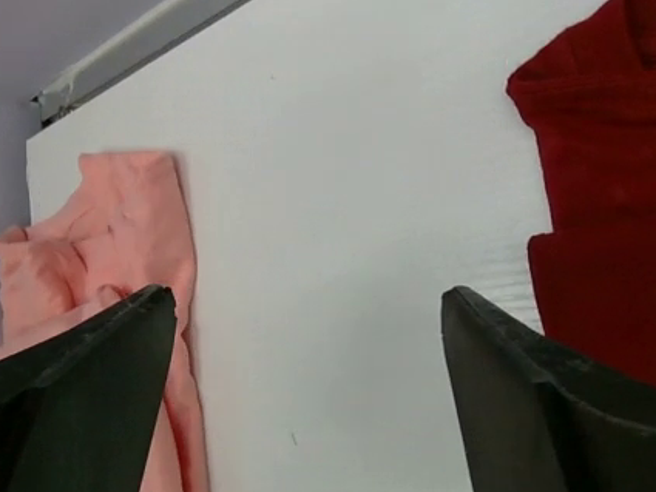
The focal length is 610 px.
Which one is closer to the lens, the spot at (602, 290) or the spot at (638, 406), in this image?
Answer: spot at (638, 406)
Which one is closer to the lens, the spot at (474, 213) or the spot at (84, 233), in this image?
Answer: spot at (474, 213)
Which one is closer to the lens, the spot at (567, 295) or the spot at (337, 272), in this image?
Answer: spot at (567, 295)
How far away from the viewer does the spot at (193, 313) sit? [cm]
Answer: 36
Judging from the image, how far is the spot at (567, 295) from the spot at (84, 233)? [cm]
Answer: 32
